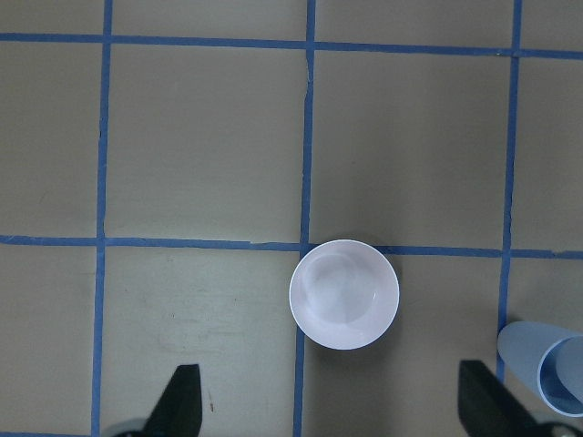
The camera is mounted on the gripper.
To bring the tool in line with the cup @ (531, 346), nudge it right.
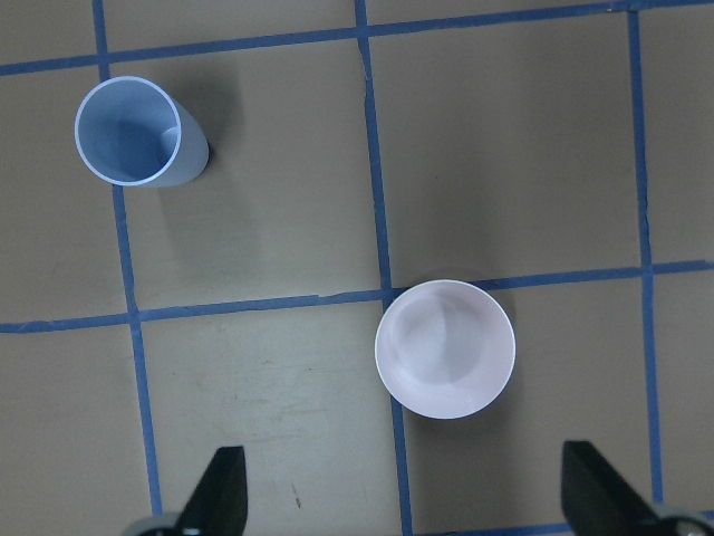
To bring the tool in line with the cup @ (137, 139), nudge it left.
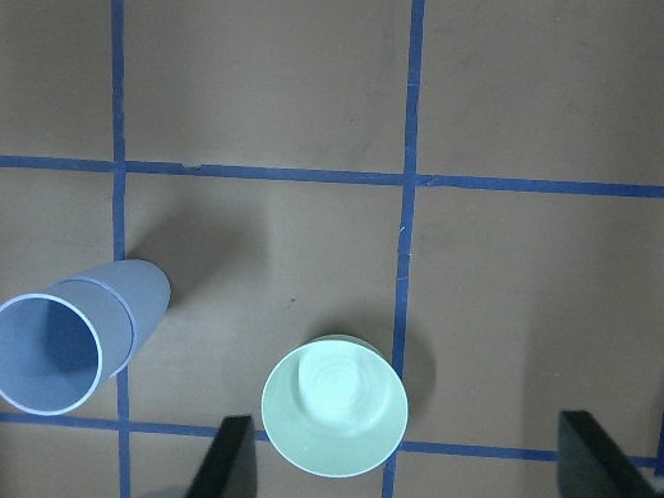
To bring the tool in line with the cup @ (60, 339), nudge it left.
